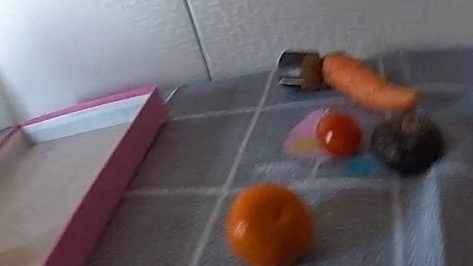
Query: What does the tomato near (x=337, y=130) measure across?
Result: 1.1 inches.
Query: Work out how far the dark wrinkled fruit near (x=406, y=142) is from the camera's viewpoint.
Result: 8.2 inches.
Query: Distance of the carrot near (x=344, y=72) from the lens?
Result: 11.5 inches.
